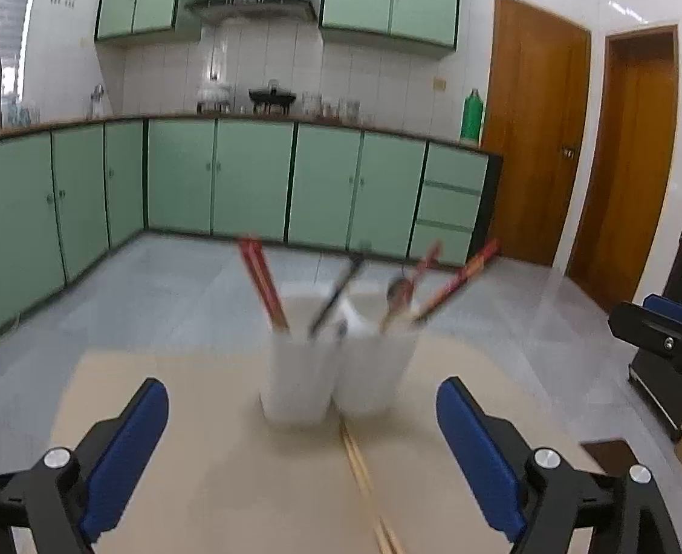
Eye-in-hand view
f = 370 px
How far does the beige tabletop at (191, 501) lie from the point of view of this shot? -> 24.3 centimeters.
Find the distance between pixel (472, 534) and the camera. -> 24.7 centimeters.
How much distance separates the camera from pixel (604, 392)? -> 126.6 centimeters.
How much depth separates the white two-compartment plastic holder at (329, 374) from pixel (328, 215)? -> 178.7 centimeters.
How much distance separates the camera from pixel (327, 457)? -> 31.5 centimeters.
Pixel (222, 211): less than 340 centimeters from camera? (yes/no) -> Yes.
